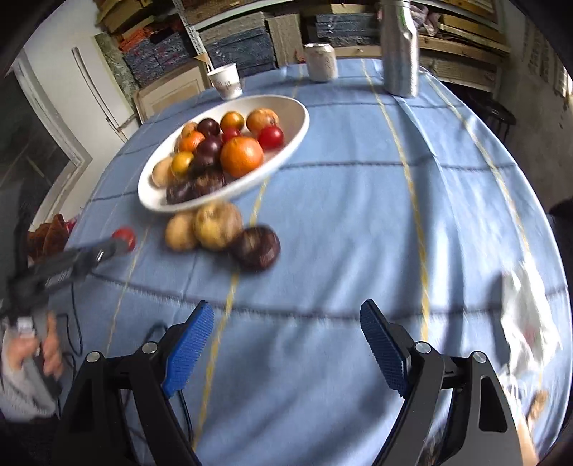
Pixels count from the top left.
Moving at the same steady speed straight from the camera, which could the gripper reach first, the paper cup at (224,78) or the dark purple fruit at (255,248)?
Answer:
the dark purple fruit
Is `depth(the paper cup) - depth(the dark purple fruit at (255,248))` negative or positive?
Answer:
positive
